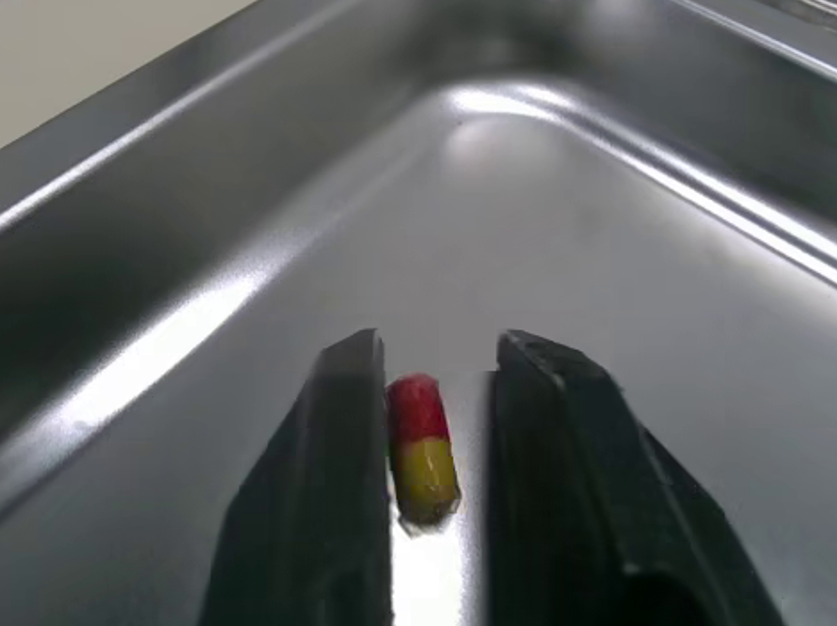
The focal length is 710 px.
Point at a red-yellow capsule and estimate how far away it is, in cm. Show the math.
Position in the image: (427, 489)
Opposite edges: (409, 377), (433, 523)
Apparent size = sqrt((433 - 409)**2 + (523 - 377)**2) = 148 px
Real size ~ 1.9 cm
Depth = focal length * real size / apparent size = 710 * 1.9 / 148 = 9.1 cm
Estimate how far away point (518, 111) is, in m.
0.137
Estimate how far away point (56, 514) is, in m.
0.089
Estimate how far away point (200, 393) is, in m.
0.100
